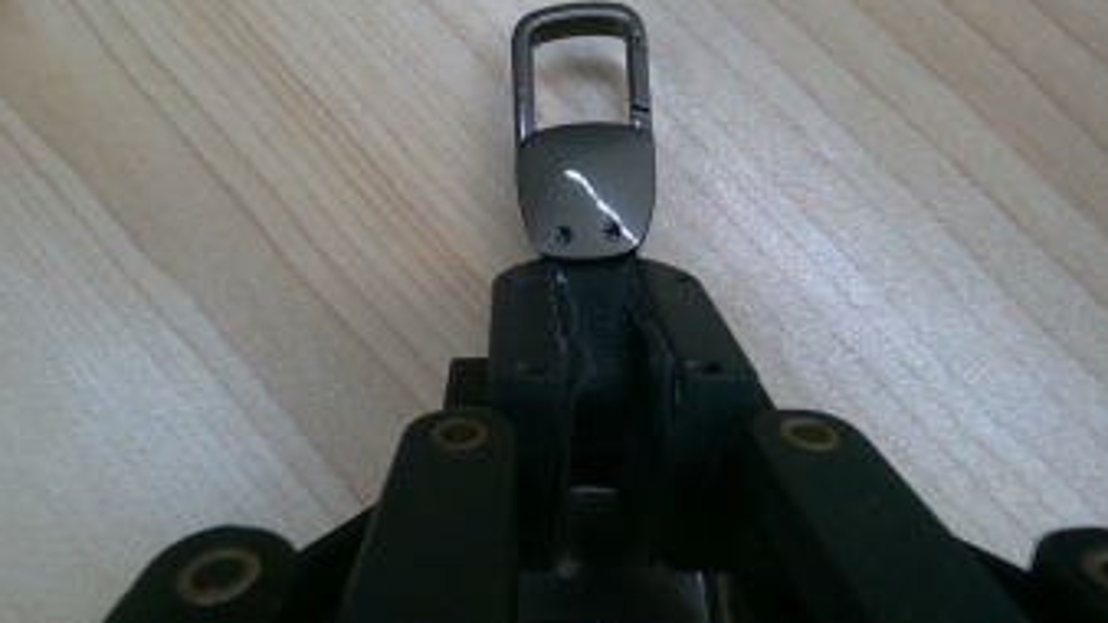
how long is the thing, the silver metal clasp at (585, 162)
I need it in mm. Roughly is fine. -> About 34 mm.
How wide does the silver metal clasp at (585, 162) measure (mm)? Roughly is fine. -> About 18 mm.
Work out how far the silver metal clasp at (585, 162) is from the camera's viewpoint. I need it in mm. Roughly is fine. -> About 92 mm.
